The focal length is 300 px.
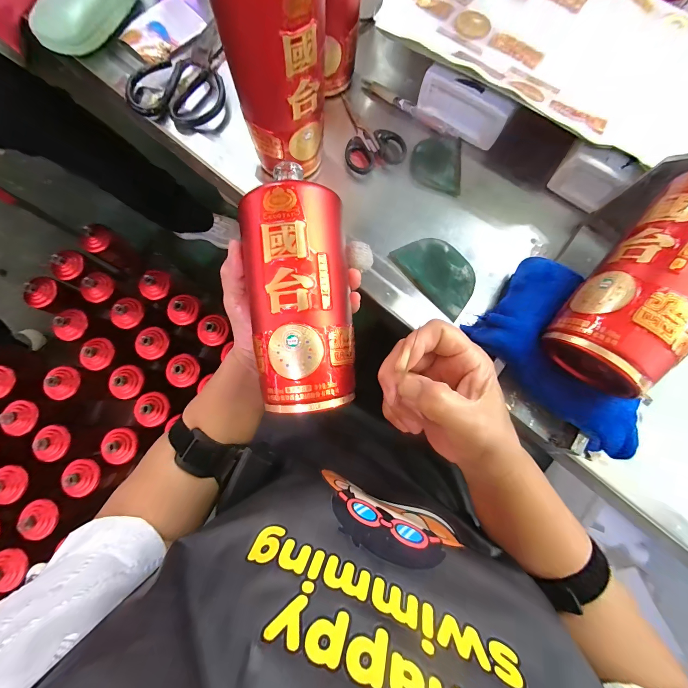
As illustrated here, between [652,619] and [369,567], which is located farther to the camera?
[652,619]

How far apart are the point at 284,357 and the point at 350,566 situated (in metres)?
0.133

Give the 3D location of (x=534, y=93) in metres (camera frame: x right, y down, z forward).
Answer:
(0.199, -0.261, 0.312)

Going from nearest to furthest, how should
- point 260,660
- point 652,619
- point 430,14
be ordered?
point 260,660 → point 430,14 → point 652,619

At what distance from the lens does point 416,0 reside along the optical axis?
13.41 inches

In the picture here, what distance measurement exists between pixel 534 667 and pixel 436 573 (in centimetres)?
5.6

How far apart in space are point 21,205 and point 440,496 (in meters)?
1.359

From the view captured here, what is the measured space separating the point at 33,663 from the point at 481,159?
21.08 inches

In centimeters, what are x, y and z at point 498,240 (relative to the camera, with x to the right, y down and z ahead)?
(17.5, -11.8, 33.9)

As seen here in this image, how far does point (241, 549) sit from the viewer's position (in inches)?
7.09

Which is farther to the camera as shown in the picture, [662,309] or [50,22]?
[50,22]

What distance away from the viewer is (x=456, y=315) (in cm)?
31.1

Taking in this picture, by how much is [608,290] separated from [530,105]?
22.5cm

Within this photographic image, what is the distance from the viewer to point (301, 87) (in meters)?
0.251

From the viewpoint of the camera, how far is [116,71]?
37.2cm

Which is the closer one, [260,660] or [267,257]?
[260,660]

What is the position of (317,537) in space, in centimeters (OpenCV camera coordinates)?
(-1.6, 11.9, 18.3)

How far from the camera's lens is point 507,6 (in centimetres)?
34.1

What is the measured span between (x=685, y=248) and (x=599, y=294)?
0.052 m

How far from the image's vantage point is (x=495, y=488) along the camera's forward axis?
0.729 feet

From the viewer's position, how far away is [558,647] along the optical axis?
16.7 centimetres

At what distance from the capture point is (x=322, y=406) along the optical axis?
8.53 inches

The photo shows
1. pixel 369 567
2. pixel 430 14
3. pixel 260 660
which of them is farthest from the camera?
pixel 430 14
